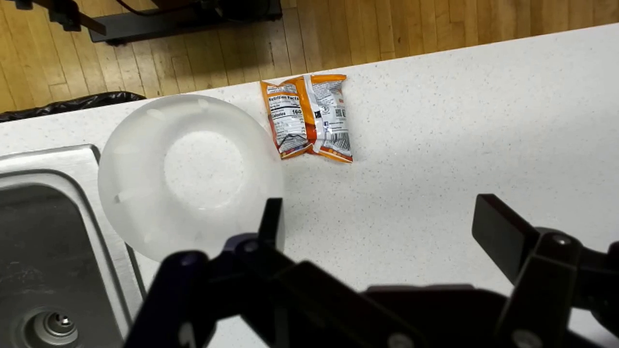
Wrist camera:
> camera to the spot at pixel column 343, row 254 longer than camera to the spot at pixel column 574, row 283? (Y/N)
Y
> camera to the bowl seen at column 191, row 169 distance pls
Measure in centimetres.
47.2 cm
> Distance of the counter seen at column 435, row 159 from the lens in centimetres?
53.3 cm
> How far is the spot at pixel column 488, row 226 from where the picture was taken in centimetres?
14.9 cm
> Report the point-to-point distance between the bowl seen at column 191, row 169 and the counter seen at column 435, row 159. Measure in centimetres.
35.2 cm
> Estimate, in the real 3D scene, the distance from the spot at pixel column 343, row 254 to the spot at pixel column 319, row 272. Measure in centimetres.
46.2 cm
